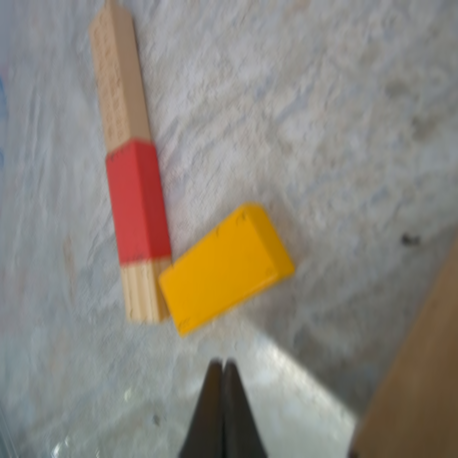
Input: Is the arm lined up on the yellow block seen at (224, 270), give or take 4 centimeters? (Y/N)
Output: Y
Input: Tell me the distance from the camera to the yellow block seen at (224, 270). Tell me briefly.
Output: 10.1 centimeters, roughly.
